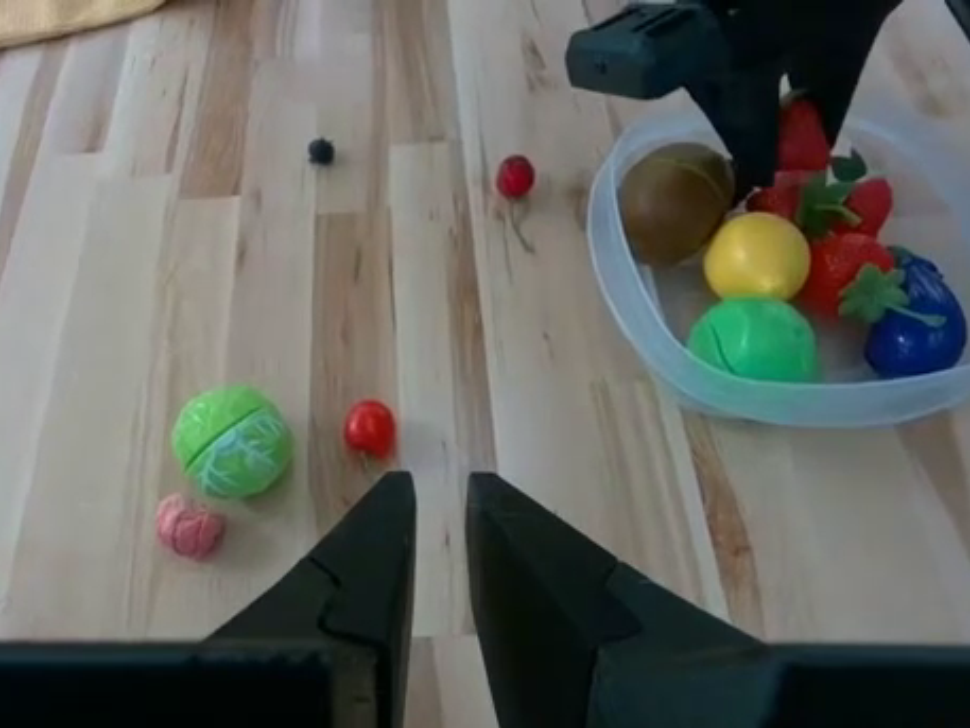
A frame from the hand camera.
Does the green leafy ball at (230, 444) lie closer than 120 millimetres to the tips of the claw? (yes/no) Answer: no
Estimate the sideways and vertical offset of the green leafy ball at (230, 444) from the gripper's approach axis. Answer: left: 75 millimetres, then down: 61 millimetres
